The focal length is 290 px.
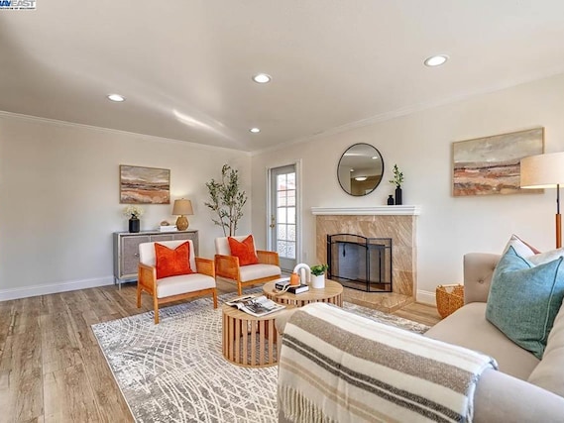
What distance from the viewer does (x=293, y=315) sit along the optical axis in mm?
1048

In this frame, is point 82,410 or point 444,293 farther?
point 444,293

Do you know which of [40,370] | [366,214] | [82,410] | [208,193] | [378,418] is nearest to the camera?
[378,418]

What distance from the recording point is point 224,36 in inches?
84.2

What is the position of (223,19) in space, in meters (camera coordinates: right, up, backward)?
(-0.39, 1.29, -1.96)

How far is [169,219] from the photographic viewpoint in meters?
5.24

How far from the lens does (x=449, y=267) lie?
129 inches

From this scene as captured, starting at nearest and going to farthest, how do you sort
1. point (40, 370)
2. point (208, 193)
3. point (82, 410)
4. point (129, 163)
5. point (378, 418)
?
point (378, 418), point (82, 410), point (40, 370), point (129, 163), point (208, 193)

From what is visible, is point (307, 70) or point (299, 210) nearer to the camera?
point (307, 70)

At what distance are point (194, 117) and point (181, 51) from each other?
5.55 feet

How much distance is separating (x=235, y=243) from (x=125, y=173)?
227cm

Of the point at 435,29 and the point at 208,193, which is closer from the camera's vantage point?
the point at 435,29

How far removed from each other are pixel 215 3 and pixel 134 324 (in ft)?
9.50

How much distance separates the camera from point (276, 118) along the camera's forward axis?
400cm

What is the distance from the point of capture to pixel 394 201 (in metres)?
3.69

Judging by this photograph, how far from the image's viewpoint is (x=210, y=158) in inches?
224

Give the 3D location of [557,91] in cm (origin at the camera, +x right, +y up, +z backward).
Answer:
(254, 110, -255)

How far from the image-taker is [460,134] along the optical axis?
316 cm

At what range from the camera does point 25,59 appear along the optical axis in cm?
253

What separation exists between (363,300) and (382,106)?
94.6 inches

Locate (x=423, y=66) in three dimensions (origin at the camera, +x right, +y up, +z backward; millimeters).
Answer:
(1278, 1302, -2547)

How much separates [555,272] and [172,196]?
5.15 m

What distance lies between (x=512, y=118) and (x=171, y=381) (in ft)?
12.4
